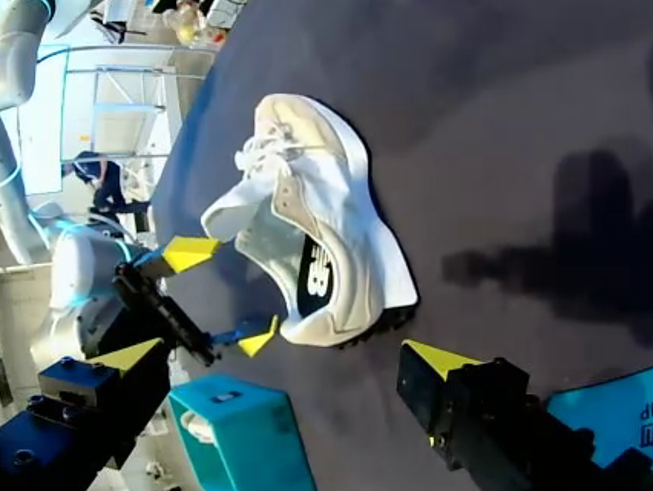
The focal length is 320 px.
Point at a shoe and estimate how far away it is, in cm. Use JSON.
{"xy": [298, 215], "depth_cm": 26.1}
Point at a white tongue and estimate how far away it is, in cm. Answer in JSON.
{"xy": [230, 215], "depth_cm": 27.0}
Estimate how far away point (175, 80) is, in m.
3.207
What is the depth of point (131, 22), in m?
2.420
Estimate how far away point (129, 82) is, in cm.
309.9
